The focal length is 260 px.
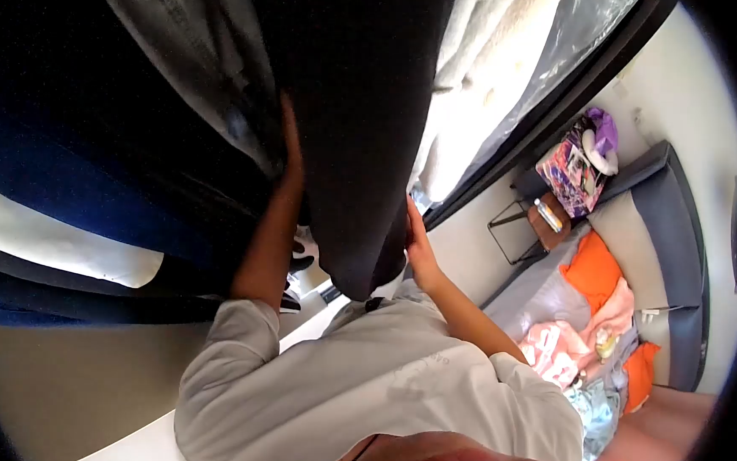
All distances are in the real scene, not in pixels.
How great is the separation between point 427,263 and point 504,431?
27.6 centimetres

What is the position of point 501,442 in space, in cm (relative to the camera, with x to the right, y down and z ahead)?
(13.3, 20.2, 16.4)

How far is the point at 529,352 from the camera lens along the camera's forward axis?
3.158 feet

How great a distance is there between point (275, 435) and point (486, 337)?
0.375m

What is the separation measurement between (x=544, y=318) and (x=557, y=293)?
148 mm

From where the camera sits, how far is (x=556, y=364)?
959 millimetres

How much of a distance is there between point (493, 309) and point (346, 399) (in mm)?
1248

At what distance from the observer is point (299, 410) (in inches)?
7.89

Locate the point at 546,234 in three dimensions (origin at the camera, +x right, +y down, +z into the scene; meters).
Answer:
(0.954, 0.017, 1.164)

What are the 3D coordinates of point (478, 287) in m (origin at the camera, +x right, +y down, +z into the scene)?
(0.692, 0.353, 1.514)

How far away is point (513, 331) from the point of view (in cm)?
106.0

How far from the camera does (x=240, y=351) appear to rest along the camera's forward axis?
262 millimetres

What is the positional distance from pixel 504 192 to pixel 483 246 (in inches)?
16.54

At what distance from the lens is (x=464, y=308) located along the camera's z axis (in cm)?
42.3

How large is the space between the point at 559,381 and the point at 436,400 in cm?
139.7

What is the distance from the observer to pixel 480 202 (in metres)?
1.607

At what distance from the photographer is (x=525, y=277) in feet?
4.011

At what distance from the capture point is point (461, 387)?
0.249 m
